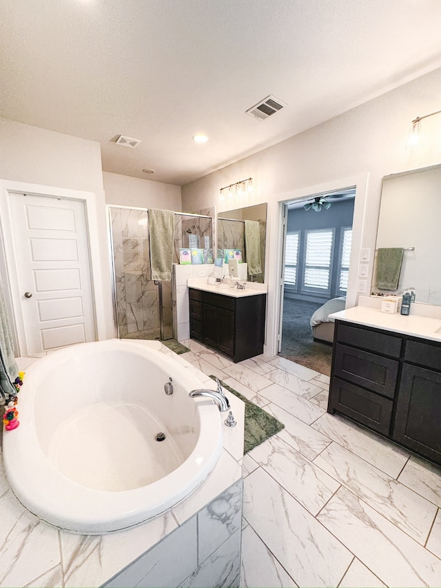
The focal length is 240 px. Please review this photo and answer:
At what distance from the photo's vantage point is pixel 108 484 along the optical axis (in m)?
1.37

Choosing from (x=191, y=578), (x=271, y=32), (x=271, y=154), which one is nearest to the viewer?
(x=191, y=578)

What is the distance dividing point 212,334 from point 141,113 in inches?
99.2

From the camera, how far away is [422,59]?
5.23ft

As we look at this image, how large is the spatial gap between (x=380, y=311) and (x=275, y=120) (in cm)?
202

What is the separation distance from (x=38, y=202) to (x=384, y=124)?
3.37 meters

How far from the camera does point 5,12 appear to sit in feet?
4.14

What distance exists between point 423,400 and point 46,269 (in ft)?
11.7

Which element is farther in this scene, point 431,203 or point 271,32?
point 431,203

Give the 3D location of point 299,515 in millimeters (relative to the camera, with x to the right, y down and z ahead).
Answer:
(411, 1155, 1229)

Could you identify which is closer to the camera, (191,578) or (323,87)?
(191,578)

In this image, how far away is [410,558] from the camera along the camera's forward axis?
1.06 m

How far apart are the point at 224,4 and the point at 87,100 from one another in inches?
54.5

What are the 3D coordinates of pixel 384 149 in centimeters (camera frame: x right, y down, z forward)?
(134, -118, 193)

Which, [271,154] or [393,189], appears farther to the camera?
[271,154]

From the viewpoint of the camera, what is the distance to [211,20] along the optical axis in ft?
4.34

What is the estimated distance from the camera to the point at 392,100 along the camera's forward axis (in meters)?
1.85

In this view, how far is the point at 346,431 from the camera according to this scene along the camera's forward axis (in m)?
1.79

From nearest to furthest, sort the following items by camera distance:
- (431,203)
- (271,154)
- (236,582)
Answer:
(236,582), (431,203), (271,154)

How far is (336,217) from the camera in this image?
5473mm

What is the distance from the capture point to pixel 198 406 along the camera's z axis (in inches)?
51.7

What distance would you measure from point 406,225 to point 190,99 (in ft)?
6.73

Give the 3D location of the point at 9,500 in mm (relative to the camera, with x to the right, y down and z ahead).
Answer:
(-761, 744, 850)
